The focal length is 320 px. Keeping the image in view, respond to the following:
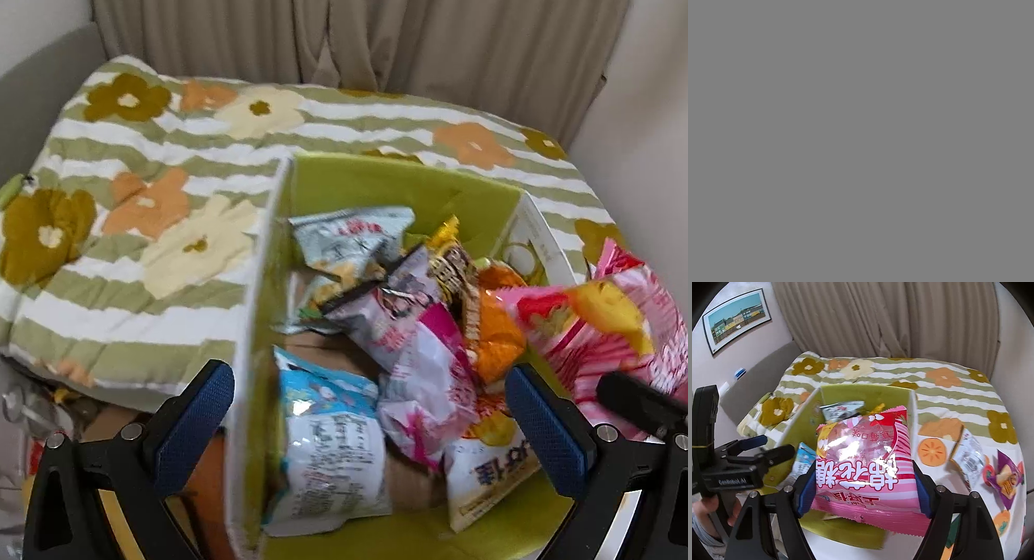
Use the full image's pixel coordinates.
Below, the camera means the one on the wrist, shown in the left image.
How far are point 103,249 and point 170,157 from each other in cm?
30.7

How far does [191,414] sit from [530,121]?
5.123 ft

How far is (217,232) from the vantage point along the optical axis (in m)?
0.592

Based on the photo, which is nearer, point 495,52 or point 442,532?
point 442,532

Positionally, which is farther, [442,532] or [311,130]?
[311,130]

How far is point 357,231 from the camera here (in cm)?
27.4

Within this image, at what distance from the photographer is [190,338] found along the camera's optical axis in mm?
452

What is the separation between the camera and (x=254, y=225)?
0.603 metres

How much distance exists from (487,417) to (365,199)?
0.708 feet

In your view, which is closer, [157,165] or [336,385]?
[336,385]

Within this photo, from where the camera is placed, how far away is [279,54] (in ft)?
3.245

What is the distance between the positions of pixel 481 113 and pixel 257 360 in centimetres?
122.2

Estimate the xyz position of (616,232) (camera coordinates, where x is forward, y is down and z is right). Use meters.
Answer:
(0.723, -0.144, 0.837)

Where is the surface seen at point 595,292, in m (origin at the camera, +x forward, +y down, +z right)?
(0.107, 0.006, 0.107)

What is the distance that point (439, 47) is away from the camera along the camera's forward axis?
0.922 metres

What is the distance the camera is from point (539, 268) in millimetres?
264

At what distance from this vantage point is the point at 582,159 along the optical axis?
1034 millimetres
